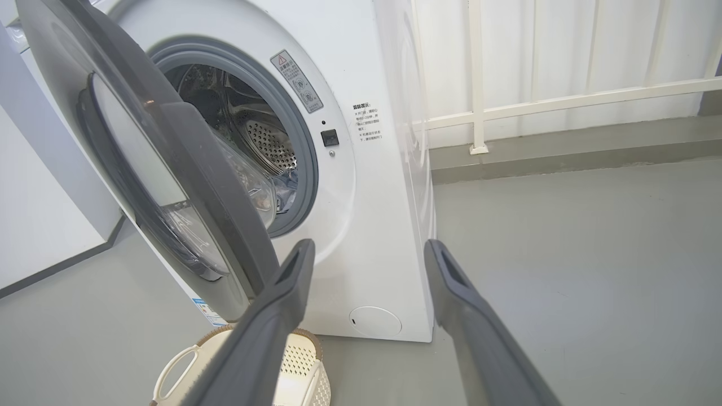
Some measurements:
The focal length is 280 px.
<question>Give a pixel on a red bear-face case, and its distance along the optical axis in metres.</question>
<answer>Not visible.</answer>
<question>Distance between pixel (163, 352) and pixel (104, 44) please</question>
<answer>0.808 m.</answer>
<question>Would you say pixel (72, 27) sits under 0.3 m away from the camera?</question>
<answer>Yes.</answer>
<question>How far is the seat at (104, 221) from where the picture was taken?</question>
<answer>Can't see any seat.</answer>
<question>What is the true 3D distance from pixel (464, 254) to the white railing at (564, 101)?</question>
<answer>0.686 m.</answer>
